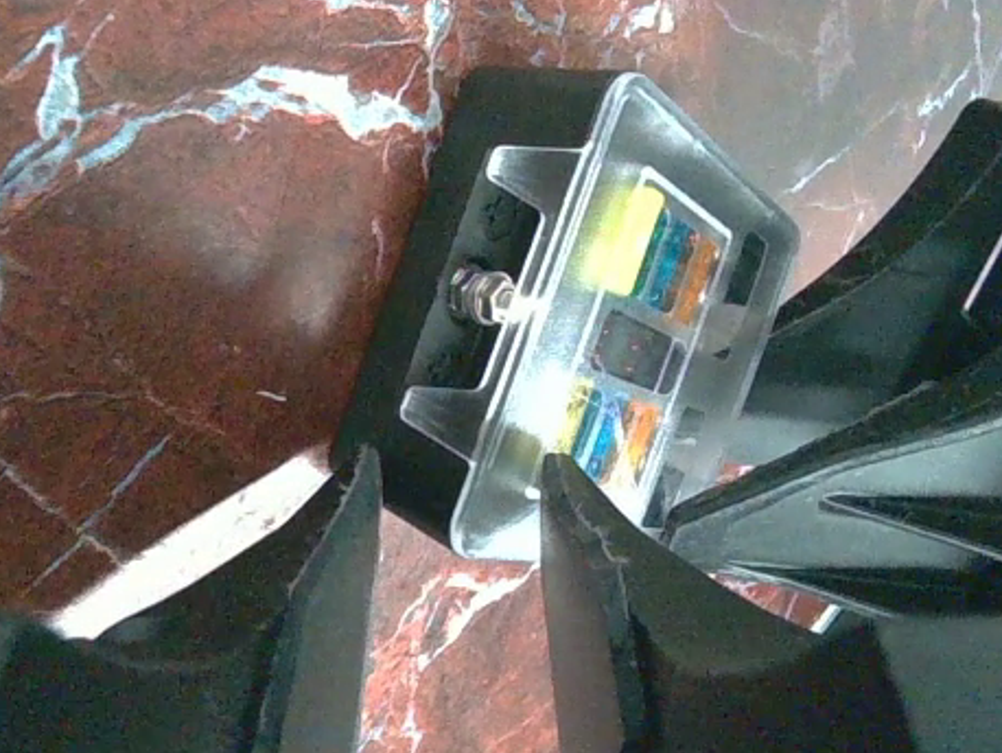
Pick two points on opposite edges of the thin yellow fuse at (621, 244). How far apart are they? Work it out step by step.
Actual span ≈ 1.9 cm
Opposite edges: (606, 288), (644, 185)
Span in the image = √((644 - 606)² + (288 - 185)²) = 110 px
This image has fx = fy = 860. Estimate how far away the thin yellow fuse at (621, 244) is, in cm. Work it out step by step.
Distance from the camera = focal length × actual span / span in the image = 860 × 1.9 / 110 = 14.9 cm
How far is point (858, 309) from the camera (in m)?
0.202
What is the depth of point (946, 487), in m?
0.174
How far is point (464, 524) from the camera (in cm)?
14.0
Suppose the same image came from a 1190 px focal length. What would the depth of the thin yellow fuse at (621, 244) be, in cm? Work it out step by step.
Distance from the camera = focal length × actual span / span in the image = 1190 × 1.9 / 110 = 20.6 cm
